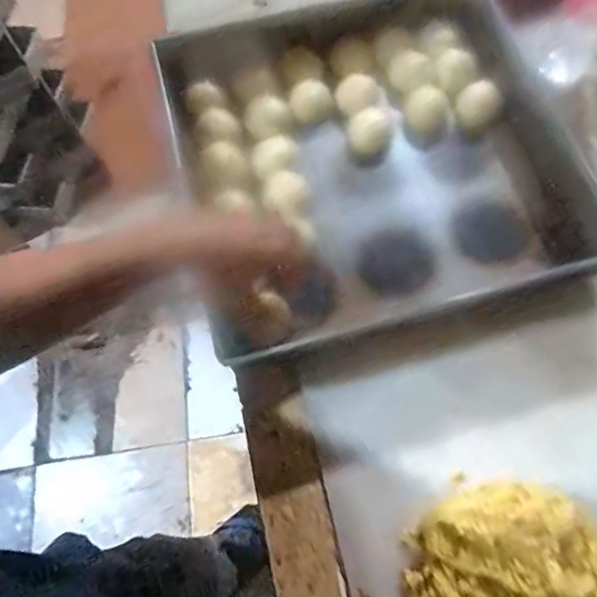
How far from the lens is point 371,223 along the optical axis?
0.596m

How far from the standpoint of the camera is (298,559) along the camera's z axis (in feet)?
1.548

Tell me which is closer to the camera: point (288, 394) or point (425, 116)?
point (288, 394)

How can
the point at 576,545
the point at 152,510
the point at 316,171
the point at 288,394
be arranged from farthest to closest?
the point at 152,510 → the point at 316,171 → the point at 288,394 → the point at 576,545

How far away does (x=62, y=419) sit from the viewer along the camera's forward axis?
4.874 feet

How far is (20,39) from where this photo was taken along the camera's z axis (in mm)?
1408

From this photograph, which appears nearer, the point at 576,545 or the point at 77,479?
the point at 576,545

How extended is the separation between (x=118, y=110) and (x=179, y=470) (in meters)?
1.390

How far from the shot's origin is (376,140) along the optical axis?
62.0 centimetres

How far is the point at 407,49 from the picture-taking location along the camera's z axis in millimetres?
657

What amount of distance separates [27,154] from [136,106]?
0.604 meters

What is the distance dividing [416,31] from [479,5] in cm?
8.2

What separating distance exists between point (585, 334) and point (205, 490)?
1101mm

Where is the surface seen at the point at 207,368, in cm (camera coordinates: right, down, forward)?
(-25.3, 19.6, 147.5)

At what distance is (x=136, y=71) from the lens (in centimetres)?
194.1

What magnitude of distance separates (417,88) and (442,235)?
0.671 ft

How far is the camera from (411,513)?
1.644ft

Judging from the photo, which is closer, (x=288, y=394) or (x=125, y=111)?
(x=288, y=394)

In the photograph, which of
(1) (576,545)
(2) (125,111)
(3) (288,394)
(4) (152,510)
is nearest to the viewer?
(1) (576,545)

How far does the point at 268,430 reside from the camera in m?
0.517

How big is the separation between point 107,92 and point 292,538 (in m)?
1.948

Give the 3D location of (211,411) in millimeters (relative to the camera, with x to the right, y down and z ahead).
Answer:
(-237, 311, 1445)

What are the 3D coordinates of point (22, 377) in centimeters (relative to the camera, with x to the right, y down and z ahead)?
(-78.4, 22.5, 151.9)
